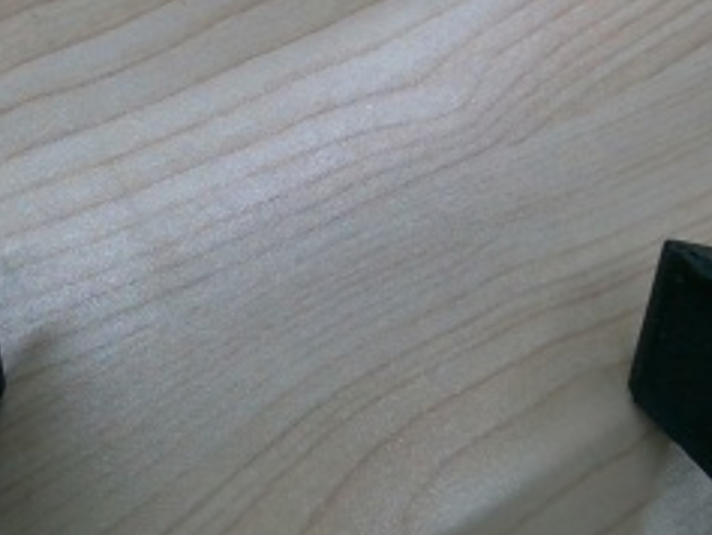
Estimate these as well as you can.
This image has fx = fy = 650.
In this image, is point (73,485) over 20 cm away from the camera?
no

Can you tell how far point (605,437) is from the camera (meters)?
0.098 m

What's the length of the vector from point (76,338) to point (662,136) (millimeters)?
104 mm

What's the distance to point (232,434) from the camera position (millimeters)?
91 mm

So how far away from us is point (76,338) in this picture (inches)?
3.7 in

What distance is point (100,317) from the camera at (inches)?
3.7 in

